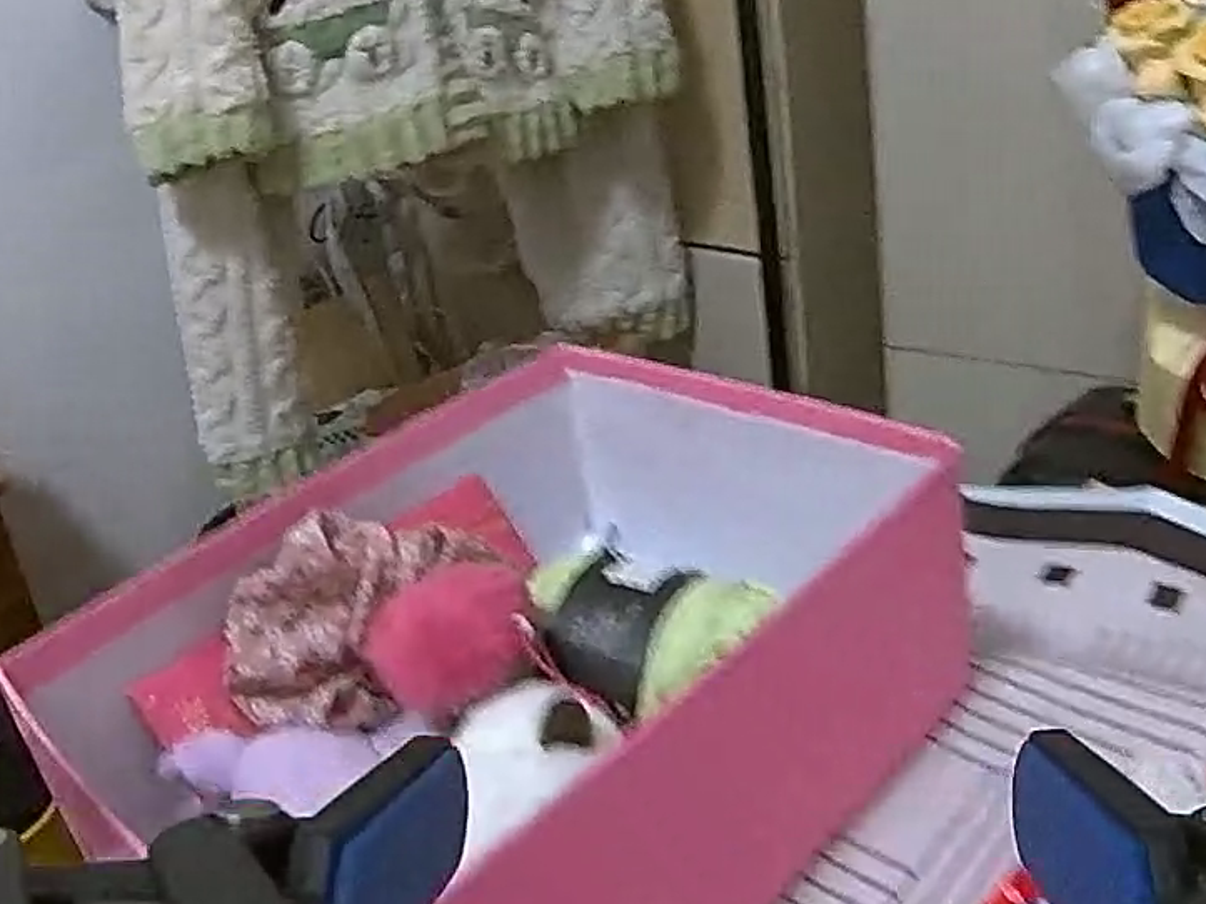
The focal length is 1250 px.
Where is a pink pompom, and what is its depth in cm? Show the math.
Pixel: (442, 634)
Opposite edges: (379, 682), (528, 593)
Span in pixels = √((528 - 379)² + (682 - 593)²) = 174 px
Physical span ≈ 5.8 cm
Depth = focal length · physical span / span in pixels = 1250 · 5.8 / 174 = 41.7 cm
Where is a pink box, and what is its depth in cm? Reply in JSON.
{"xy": [751, 708], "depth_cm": 35.9}
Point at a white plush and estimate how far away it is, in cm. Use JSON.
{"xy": [511, 748], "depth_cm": 37.4}
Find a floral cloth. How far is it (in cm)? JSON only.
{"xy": [326, 599], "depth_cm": 42.4}
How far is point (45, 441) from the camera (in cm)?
152.4
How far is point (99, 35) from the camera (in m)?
1.429
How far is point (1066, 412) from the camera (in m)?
1.028
